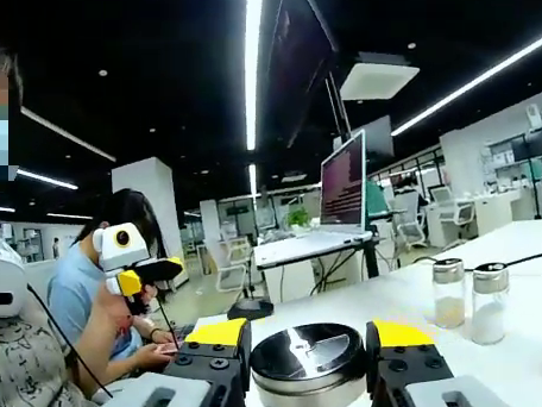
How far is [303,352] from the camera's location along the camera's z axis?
3.58 inches

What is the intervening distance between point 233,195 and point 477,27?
557.2 cm

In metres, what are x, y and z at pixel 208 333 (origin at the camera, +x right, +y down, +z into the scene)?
(-0.027, 0.051, 0.088)

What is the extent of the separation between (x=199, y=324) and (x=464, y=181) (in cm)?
535.7

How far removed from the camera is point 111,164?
171.29 inches

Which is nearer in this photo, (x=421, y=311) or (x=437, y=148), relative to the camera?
(x=421, y=311)

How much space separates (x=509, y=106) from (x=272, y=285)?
5439mm

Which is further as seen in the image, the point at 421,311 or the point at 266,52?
the point at 266,52

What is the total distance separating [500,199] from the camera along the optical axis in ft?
7.072

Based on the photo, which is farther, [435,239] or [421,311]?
[435,239]

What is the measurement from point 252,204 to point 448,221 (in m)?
3.984

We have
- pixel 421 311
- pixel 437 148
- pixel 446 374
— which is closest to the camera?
pixel 446 374

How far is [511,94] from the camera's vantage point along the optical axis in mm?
2785

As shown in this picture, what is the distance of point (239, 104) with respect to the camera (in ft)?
11.858

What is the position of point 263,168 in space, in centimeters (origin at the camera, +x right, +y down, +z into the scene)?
(-17.9, -77.4, 551.6)

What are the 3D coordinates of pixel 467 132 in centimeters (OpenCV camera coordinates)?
(395.7, -152.0, 381.9)

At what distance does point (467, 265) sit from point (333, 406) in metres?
0.566

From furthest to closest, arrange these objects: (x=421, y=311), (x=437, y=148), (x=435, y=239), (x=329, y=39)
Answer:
(x=437, y=148), (x=435, y=239), (x=329, y=39), (x=421, y=311)

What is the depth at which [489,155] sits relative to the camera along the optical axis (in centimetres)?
345.4

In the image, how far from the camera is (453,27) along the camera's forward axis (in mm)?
1834

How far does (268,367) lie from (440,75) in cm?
432.5

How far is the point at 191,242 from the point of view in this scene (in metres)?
5.516

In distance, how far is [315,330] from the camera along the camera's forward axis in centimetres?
10.8
